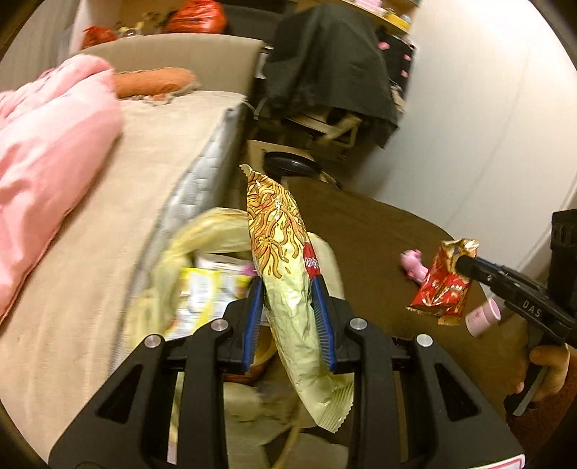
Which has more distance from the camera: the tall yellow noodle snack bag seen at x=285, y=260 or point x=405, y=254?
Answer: Point x=405, y=254
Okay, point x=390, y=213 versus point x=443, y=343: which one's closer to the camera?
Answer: Point x=443, y=343
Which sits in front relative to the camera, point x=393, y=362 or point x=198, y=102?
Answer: Point x=393, y=362
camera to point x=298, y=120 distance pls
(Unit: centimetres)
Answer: 101.8 centimeters
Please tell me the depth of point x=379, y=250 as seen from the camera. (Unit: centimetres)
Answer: 35.2 centimeters
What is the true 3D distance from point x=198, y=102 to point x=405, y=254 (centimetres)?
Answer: 83.9 centimeters
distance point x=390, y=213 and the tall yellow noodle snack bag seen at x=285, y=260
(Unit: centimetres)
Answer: 43.6 centimeters
